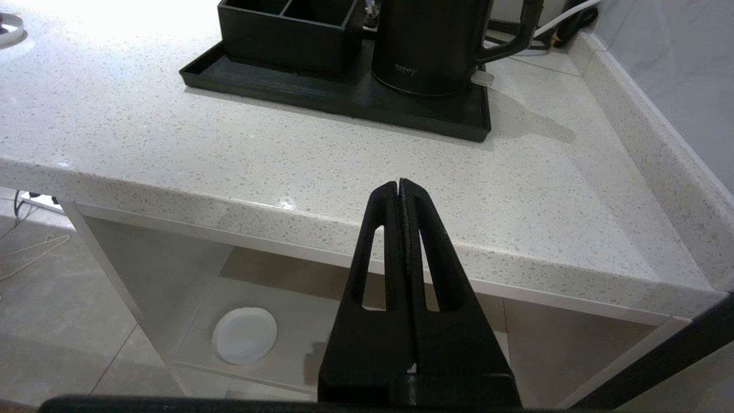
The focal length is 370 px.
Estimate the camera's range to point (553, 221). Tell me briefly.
From the lens, point (553, 221) is about 325 mm away.

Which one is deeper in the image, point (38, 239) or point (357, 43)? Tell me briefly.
When point (357, 43) and point (38, 239) are compared by camera distance, the farther is point (38, 239).

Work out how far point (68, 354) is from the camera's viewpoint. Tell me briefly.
In camera coordinates, point (68, 354) has a depth of 1047 mm.

